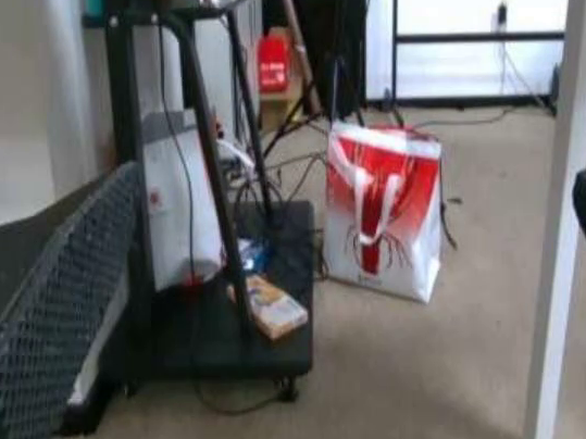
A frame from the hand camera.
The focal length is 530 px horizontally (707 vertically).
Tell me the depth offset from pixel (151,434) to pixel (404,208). Around 263 mm deeper.
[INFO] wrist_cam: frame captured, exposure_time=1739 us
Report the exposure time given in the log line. The exposure time is 1739 us.
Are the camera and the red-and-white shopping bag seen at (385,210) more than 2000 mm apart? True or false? False
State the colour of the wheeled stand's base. The base of the wheeled stand is black.
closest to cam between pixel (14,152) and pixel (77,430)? Going with pixel (14,152).
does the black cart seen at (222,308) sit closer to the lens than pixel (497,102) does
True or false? True
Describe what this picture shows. A black wheeled stand with cables and a small box on its base stands on a beige floor beside a shopping bag, with black frames and more cables in the background.
